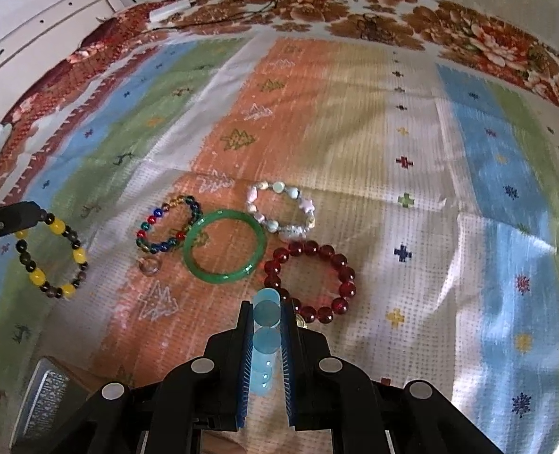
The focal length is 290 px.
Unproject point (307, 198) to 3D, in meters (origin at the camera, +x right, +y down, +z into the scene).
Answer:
(0.026, -0.026, 0.269)

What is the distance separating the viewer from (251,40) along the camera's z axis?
1.677ft

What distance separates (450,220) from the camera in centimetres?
24.0

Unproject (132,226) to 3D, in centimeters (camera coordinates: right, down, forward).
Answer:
(-14.8, -0.2, 26.6)

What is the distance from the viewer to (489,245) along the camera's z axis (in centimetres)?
22.2

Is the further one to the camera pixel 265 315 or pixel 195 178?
pixel 195 178

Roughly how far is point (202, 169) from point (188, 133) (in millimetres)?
76

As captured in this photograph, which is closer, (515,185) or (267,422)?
(267,422)

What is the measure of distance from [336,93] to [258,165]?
175 millimetres

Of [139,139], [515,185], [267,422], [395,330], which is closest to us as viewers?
[267,422]

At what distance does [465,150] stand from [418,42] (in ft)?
1.286

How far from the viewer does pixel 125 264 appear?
24.1 cm

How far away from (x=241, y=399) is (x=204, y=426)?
0.013 metres

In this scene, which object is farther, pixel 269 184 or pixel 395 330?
pixel 269 184

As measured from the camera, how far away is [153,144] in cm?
33.7

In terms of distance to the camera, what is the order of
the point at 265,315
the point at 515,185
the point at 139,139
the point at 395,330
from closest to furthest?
1. the point at 265,315
2. the point at 395,330
3. the point at 515,185
4. the point at 139,139

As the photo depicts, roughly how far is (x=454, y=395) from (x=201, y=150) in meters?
0.347

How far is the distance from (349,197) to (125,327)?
0.231 meters

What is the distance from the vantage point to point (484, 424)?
13.9 cm

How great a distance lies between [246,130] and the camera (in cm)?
33.6

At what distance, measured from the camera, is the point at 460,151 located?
296 mm

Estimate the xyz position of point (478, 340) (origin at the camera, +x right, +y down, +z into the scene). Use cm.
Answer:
(16.1, 8.8, 18.0)

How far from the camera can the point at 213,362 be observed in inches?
2.93
